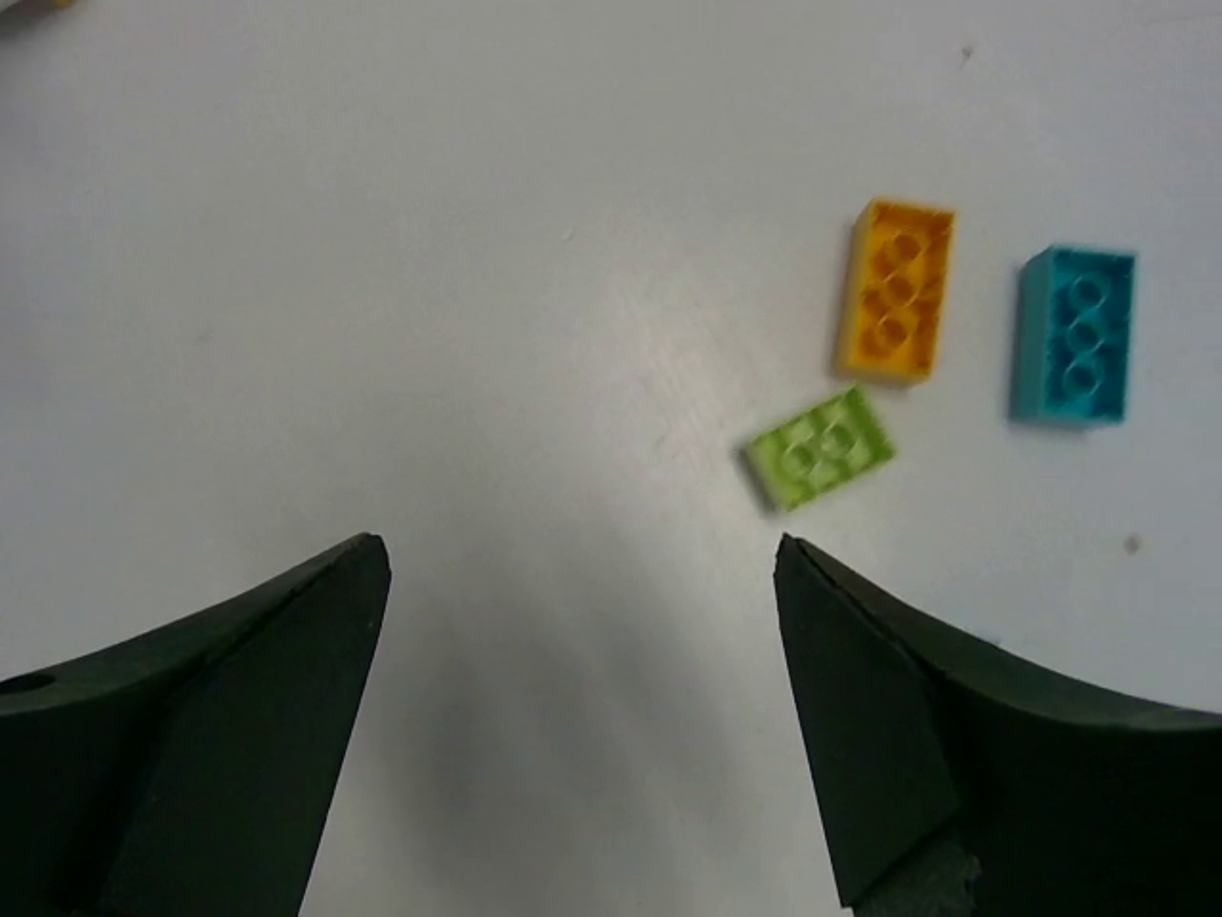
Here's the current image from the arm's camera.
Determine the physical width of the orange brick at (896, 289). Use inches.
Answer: Looks like 1.4in.
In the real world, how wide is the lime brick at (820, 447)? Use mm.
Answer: Around 30mm, I'd say.
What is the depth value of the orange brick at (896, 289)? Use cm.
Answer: Around 27.5cm.
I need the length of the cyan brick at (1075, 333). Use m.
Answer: 0.065m.
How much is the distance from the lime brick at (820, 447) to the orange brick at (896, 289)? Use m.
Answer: It comes to 0.066m.
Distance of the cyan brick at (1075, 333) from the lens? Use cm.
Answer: I'd say 27.5cm.
